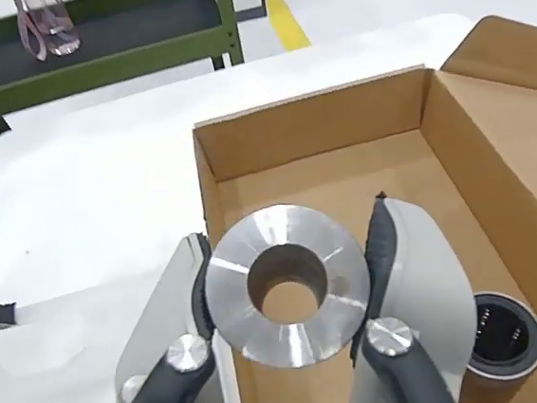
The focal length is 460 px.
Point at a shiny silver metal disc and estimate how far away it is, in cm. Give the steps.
Position in the image: (285, 243)
Endpoints: (205, 286), (369, 286)
Apparent size = 369 - 205 = 164 px
Actual size ≈ 3.8 cm
Depth = focal length * actual size / apparent size = 460 * 3.8 / 164 = 10.7 cm
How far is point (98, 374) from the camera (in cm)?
31.4
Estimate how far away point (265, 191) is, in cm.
41.6
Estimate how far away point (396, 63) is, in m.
0.51
